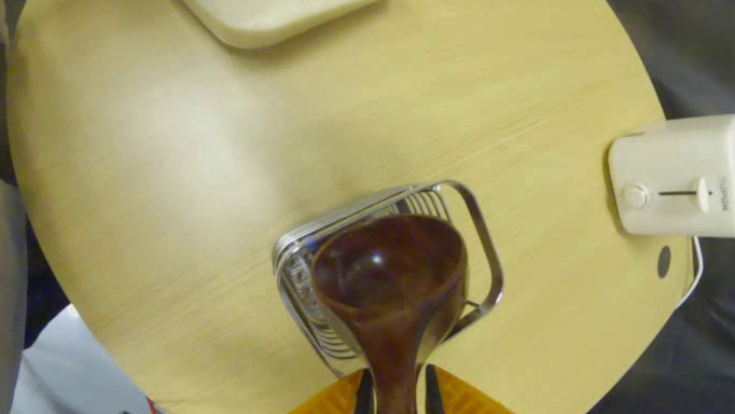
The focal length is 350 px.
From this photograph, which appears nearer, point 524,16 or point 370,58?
point 370,58

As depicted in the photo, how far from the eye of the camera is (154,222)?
0.634 feet

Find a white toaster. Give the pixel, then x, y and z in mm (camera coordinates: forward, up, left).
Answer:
(690, 175), at (213, 44, -294)

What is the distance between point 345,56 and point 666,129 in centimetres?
35.7

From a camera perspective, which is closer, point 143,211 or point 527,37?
point 143,211

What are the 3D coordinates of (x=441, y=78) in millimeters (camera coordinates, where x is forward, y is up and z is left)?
(260, 120, -57)

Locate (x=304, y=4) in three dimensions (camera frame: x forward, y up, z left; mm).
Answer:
(195, 157, 47)

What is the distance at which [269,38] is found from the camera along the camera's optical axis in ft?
0.633

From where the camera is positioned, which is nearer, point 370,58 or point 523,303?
point 370,58

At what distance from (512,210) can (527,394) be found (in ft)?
0.738

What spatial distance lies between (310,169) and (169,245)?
110 millimetres

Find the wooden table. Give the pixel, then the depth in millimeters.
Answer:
(167,164), 197 millimeters

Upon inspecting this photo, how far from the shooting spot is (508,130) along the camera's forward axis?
280 millimetres

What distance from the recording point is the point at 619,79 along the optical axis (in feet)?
1.146

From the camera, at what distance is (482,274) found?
266mm

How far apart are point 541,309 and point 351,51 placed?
1.015 ft

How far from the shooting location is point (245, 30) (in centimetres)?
18.1

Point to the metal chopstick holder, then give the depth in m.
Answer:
[295,266], 0.206 m

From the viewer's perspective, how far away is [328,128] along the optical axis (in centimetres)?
23.2

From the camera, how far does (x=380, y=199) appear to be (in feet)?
0.748

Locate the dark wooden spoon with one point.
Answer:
(391, 293)
